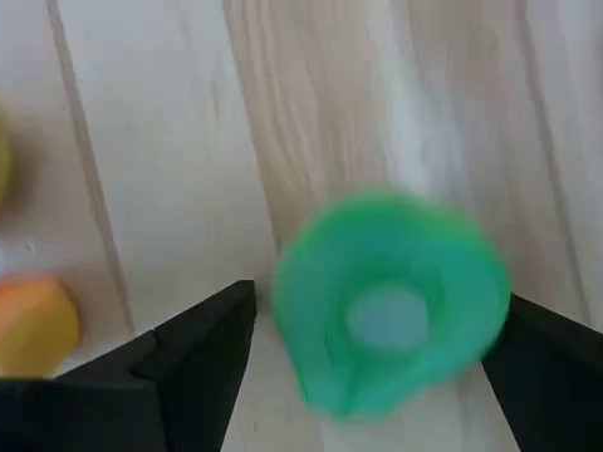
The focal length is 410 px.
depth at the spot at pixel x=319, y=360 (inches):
3
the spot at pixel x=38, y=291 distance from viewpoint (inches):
4
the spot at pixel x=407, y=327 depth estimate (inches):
3
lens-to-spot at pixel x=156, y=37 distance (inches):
4
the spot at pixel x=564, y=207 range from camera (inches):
4
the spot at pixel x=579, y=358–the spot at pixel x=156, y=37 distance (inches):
5
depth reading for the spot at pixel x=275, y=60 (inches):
4
